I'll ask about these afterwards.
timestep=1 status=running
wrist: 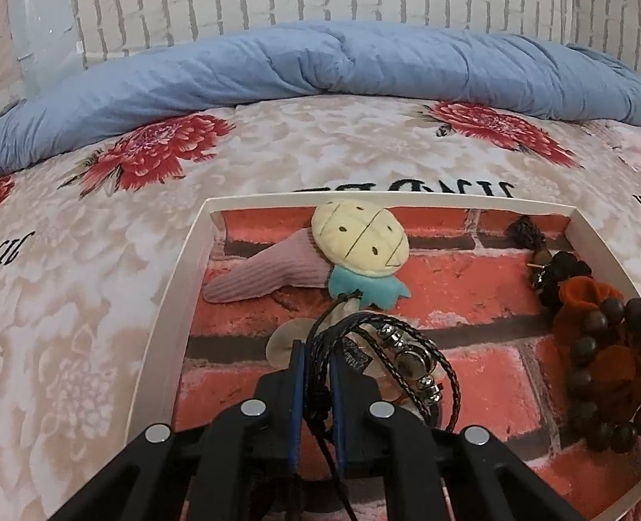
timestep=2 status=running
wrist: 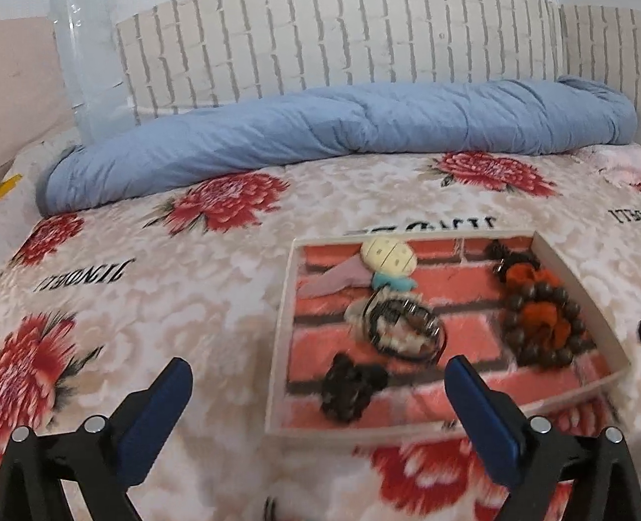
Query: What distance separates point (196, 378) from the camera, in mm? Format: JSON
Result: {"value_mm": 251}
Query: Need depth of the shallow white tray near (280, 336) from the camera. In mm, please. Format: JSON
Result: {"value_mm": 251}
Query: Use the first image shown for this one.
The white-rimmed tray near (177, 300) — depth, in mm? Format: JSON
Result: {"value_mm": 158}
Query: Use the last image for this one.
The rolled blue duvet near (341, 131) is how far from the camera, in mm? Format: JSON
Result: {"value_mm": 662}
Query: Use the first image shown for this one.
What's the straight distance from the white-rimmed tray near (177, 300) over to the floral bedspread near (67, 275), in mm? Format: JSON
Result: {"value_mm": 151}
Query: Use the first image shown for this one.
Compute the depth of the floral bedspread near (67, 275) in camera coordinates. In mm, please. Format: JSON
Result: {"value_mm": 205}
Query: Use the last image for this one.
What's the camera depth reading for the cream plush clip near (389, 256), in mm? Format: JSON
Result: {"value_mm": 313}
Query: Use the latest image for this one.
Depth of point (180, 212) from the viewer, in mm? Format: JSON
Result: {"value_mm": 567}
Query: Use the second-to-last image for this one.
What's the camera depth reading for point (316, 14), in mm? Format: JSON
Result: {"value_mm": 713}
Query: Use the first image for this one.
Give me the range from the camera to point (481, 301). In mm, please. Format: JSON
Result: {"value_mm": 183}
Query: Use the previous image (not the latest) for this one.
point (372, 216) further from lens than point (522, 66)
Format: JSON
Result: {"value": false}
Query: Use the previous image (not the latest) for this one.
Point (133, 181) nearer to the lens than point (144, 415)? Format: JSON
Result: {"value": false}
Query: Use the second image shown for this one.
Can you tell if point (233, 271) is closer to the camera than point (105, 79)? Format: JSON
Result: {"value": true}
